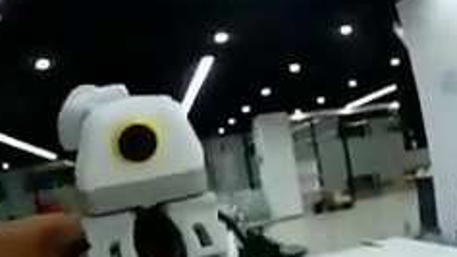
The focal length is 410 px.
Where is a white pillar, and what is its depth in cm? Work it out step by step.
Pixel: (270, 130)
Endpoints: (268, 114), (285, 217)
Size in the image = sqrt((285 - 268)^2 + (217 - 114)^2) = 104 px
Real size ≈ 156.5 cm
Distance = focal length * real size / size in the image = 410 * 156.5 / 104 = 617.0 cm
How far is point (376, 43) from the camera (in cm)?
441.7
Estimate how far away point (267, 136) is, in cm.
607.4
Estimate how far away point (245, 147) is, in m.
6.208
